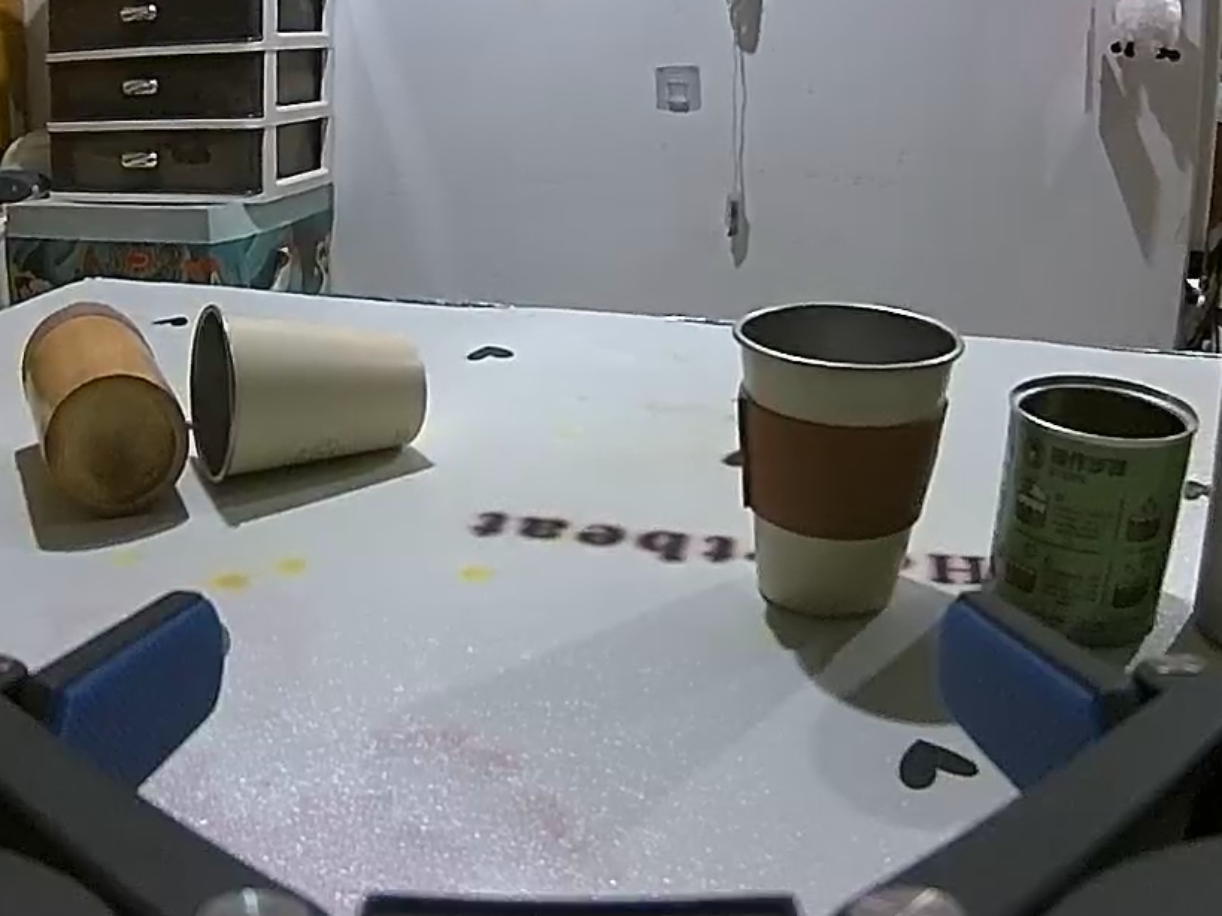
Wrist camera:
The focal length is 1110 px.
Q1. To grab the sleeved metal cup located at 846,478 from the side while staying clear of the beige cup located at 306,396, approach from its right or left side, camera's view?
A1. Right.

Q2. From which side of the photo should a sideways-moving cover start so that the beige cup located at 306,396 stays visible longer than the sleeved metal cup located at 846,478, right or left?
A2. Right.

Q3. Where, left or right, would the wooden cup located at 105,413 be in a top-bottom flipped copy of the picture?
A3. Left.

